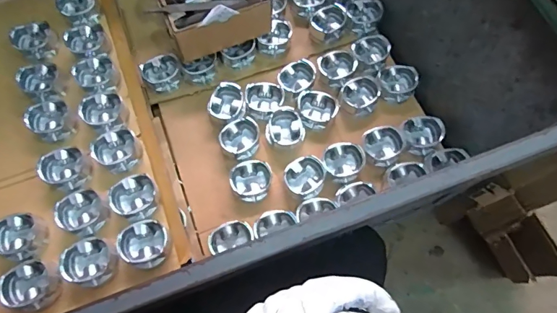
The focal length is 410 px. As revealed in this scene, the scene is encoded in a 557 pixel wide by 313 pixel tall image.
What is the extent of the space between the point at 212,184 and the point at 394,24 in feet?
1.649

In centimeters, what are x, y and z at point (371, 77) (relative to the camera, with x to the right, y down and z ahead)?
(18.4, -15.8, 82.0)

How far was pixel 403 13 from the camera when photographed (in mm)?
818

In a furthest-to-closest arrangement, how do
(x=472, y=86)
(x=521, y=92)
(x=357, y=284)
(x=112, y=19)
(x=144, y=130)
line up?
1. (x=112, y=19)
2. (x=144, y=130)
3. (x=472, y=86)
4. (x=521, y=92)
5. (x=357, y=284)

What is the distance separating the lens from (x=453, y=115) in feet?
2.463

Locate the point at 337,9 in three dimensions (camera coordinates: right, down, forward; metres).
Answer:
(0.125, -0.312, 0.864)

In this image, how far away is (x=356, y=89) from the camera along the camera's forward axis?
0.819 metres

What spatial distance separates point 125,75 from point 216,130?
20.8 cm

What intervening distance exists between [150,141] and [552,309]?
101.8cm

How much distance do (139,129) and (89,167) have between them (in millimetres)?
117

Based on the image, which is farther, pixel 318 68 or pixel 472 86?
pixel 318 68

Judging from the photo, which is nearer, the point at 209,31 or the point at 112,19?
the point at 209,31

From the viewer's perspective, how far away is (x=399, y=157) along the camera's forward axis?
30.77 inches

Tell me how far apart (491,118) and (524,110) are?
6.5 cm

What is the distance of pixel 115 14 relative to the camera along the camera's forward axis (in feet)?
2.871

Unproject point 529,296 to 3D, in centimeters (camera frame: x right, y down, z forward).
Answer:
(60.4, 33.8, 104.4)

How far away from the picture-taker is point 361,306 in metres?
0.269

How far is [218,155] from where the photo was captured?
792mm

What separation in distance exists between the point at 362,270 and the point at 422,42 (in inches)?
17.63

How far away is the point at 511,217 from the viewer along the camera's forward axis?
30.19 inches

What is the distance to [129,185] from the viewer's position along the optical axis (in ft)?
2.221

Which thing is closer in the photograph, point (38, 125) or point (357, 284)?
point (357, 284)

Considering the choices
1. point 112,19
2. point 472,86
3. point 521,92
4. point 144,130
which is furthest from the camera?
point 112,19
